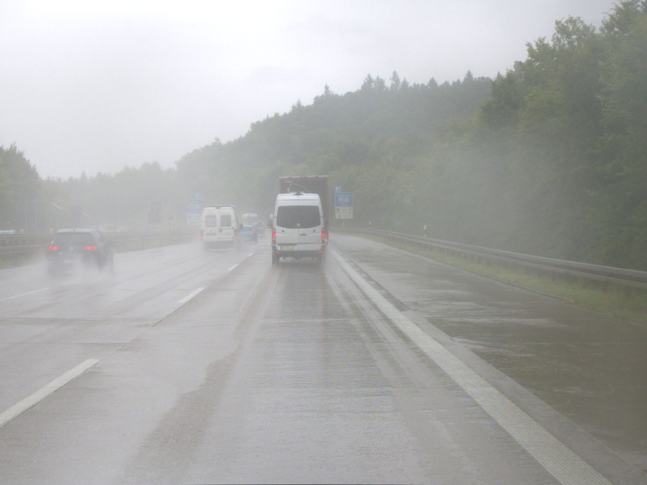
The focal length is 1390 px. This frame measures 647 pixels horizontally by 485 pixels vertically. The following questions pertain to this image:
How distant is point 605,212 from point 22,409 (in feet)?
125

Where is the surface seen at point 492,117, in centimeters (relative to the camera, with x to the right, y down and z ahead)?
(947, -696, 7777)

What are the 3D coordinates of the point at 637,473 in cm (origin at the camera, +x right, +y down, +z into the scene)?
(194, 142, 862)

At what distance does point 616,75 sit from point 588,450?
35.6 metres

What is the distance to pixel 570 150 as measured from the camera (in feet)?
174

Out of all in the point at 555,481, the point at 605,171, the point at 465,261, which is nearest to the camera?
the point at 555,481

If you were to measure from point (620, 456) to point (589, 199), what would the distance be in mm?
43733

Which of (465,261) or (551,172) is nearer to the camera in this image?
(465,261)

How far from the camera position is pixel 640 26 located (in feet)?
147

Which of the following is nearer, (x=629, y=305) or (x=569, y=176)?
(x=629, y=305)

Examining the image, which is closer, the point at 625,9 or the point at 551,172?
the point at 625,9

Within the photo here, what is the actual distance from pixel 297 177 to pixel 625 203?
30.9 m

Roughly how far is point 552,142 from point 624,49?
1548cm

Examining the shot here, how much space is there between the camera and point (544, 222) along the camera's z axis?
54.3 meters

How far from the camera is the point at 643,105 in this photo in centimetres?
3736

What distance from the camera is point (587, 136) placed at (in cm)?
4981

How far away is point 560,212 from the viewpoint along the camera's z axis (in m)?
53.7

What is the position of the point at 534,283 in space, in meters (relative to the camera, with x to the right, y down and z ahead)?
(5.15, 0.98, 33.93)

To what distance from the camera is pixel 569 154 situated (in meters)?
54.4

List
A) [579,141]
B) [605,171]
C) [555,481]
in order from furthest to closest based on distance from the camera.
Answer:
1. [579,141]
2. [605,171]
3. [555,481]

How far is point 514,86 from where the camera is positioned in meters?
71.3

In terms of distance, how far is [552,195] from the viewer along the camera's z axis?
60590 millimetres

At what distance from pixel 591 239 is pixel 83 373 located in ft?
115
